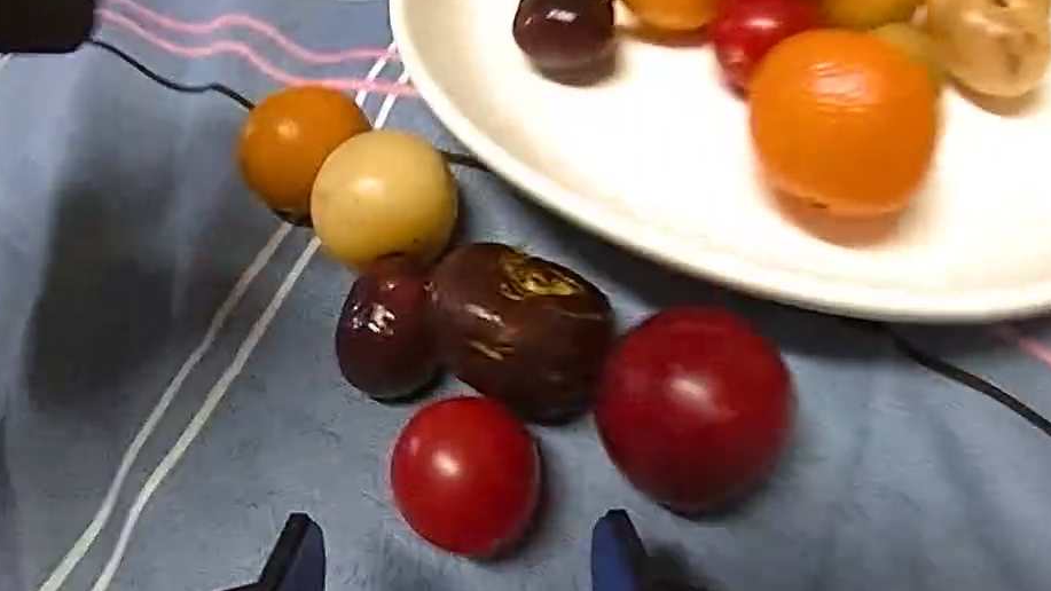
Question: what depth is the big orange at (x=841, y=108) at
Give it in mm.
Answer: 120

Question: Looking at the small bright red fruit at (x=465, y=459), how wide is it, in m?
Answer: 0.029

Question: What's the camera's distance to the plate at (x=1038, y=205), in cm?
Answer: 13.5

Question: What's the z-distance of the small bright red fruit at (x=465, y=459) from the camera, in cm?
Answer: 13.1

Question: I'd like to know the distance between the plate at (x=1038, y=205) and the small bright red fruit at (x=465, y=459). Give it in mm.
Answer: 160

